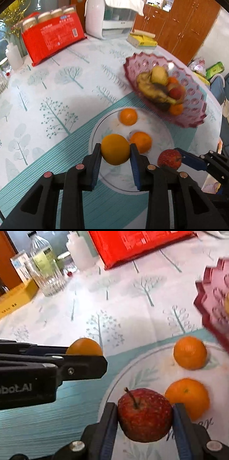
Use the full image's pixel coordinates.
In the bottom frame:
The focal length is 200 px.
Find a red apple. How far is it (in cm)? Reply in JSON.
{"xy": [145, 415], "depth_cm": 11.0}
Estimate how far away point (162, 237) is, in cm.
49.4
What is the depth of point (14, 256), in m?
0.587
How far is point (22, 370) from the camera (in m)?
0.075
